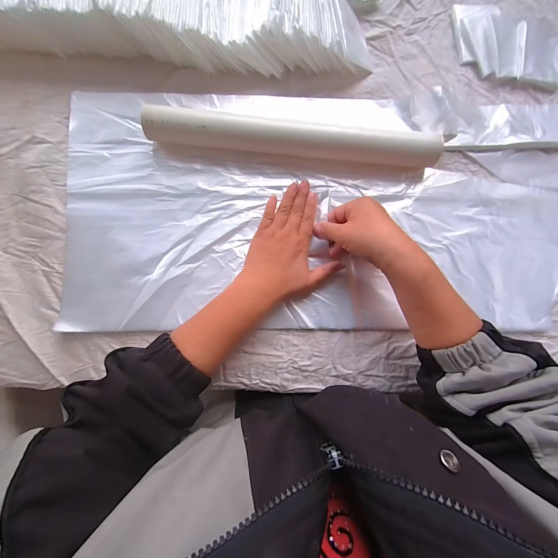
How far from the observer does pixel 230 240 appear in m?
0.341

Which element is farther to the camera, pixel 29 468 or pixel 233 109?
pixel 233 109

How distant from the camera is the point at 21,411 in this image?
0.460 metres

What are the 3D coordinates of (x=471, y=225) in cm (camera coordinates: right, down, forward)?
(25.5, -7.1, 35.2)

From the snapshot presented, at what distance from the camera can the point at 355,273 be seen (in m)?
0.343

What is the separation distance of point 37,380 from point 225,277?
0.884ft

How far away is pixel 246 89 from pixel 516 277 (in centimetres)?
43.9

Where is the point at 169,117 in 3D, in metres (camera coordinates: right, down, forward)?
(-0.127, -0.188, 0.309)

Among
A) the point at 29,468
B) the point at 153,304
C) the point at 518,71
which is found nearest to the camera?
the point at 29,468

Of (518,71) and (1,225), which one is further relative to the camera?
(518,71)

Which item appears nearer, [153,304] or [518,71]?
[153,304]

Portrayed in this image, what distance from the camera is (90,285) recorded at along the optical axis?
32.8 centimetres

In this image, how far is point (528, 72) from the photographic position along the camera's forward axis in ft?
1.207

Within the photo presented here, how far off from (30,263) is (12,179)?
0.108 meters

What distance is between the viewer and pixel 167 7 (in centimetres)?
30.1

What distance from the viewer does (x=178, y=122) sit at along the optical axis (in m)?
0.309

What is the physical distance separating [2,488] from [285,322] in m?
0.258

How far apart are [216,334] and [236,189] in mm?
190

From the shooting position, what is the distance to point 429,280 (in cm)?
25.3

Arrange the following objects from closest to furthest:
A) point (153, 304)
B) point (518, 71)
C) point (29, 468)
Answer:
1. point (29, 468)
2. point (153, 304)
3. point (518, 71)

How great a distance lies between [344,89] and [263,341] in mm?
361

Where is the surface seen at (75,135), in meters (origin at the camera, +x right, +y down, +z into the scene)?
(-0.260, -0.184, 0.340)

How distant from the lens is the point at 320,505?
145mm
